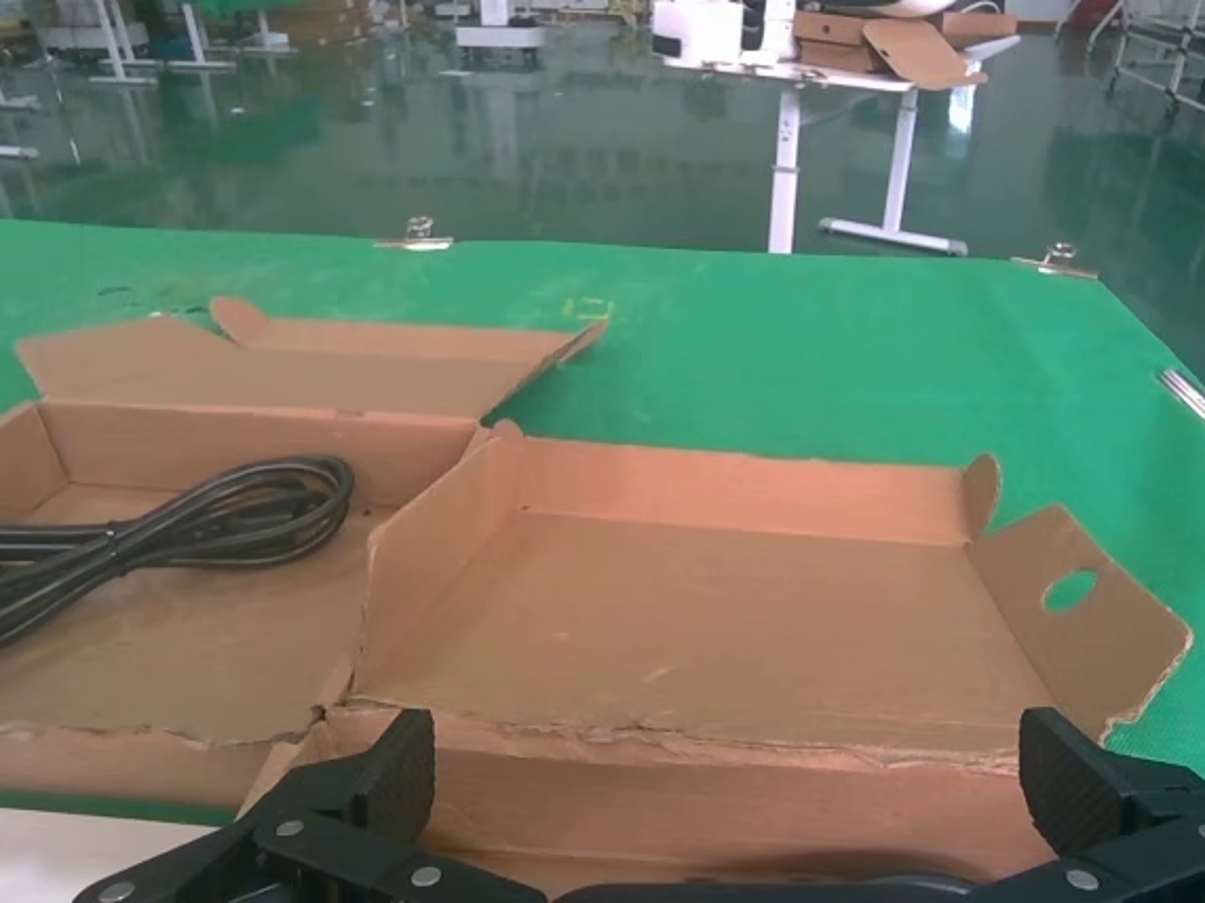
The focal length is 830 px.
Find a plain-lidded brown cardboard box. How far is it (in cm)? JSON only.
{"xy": [682, 659], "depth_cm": 30.2}
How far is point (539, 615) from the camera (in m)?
0.325
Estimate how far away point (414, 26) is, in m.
5.308
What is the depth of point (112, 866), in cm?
26.0
